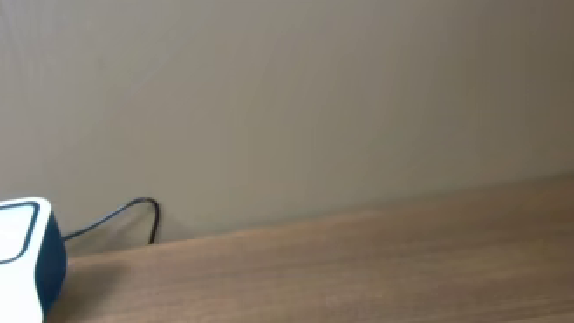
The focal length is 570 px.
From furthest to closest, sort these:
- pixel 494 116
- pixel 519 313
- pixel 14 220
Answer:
pixel 494 116 > pixel 14 220 > pixel 519 313

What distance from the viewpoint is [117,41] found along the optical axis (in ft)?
1.930

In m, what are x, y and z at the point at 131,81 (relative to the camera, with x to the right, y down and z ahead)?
(-0.158, -0.081, 0.600)

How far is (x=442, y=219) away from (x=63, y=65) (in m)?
0.417

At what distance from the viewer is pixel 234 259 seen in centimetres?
57.1

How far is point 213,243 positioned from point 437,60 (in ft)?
1.015

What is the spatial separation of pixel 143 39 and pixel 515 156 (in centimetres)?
42.5

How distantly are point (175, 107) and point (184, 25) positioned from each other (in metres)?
0.083

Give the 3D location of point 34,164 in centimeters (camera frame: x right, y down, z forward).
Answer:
(-26.9, 0.5, 62.1)

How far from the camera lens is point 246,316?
0.469 metres

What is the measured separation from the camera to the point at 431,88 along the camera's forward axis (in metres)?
0.614

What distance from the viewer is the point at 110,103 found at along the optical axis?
606 millimetres

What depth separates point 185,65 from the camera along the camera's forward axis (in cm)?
59.7

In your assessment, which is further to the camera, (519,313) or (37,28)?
(37,28)

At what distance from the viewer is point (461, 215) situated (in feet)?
1.927

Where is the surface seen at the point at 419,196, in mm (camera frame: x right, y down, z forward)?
(155, 41, 650)

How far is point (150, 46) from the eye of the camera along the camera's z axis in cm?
59.0

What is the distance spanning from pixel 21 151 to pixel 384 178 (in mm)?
393

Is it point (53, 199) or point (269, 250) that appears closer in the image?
point (269, 250)

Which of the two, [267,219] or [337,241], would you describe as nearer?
[337,241]

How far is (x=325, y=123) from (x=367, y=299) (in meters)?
0.222

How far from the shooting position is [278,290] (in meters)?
0.502

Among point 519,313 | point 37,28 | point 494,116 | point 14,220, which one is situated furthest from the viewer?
point 494,116
